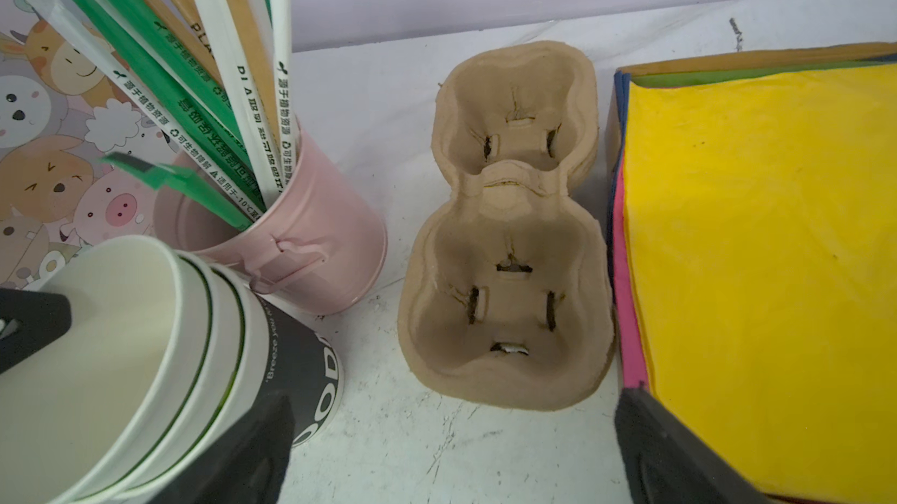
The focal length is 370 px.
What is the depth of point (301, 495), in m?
0.22
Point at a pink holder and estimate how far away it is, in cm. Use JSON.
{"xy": [310, 252], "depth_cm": 20.8}
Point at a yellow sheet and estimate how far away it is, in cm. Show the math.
Position in the image: (800, 182)
Edges: (799, 73), (799, 497)
Span in the image = 497 − 73 = 424 px
Physical span ≈ 20.2 cm
Depth = focal length × physical span / span in the image = 370 × 20.2 / 424 = 17.6 cm
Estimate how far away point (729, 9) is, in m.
0.31
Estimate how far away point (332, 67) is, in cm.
41.8
